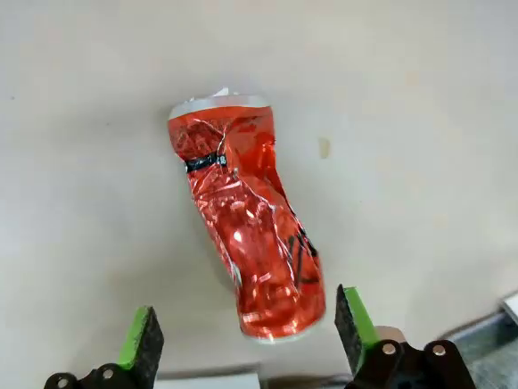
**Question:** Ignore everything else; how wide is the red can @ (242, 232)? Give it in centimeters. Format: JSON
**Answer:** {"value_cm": 4.2}

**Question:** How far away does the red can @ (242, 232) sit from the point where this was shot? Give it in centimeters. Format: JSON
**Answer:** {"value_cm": 15.5}

